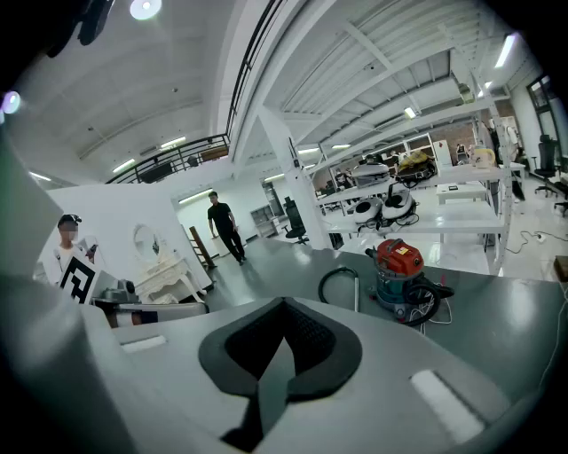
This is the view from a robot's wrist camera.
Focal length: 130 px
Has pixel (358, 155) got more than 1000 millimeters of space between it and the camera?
yes
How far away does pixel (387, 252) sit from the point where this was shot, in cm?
67.2 centimeters
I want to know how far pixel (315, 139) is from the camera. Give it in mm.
1655 millimeters
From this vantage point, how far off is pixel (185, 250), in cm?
194.1 centimeters
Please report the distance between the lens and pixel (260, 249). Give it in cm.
352.3 centimeters
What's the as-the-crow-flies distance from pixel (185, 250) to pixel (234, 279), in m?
1.015 meters
